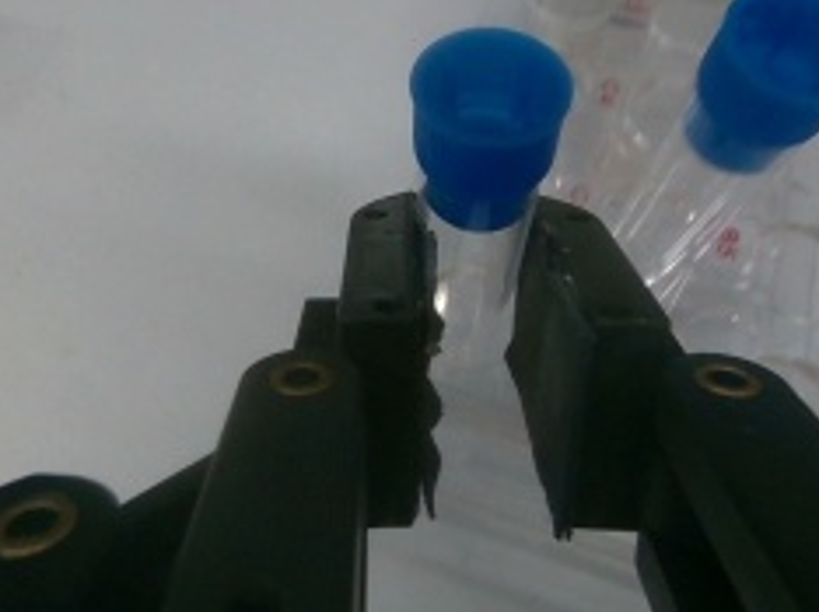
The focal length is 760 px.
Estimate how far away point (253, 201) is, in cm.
20.9
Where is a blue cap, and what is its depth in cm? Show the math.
Position in the image: (491, 78)
Endpoints: (490, 29), (490, 229)
Apparent span = 229 - 29 = 200 px
Physical span ≈ 2.1 cm
Distance = focal length × physical span / apparent span = 760 × 2.1 / 200 = 8.0 cm
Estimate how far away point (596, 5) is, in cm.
14.9
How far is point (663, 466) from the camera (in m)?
0.073
